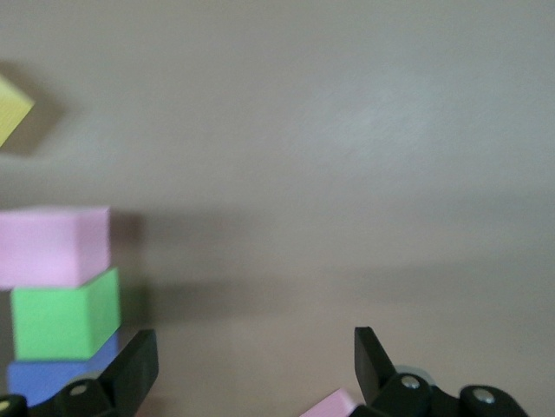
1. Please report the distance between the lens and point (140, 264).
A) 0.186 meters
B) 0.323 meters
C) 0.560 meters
B
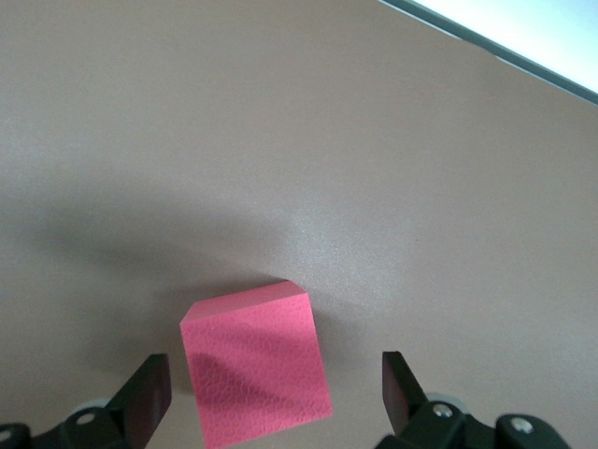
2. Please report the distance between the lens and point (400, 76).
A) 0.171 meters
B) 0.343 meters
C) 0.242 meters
C
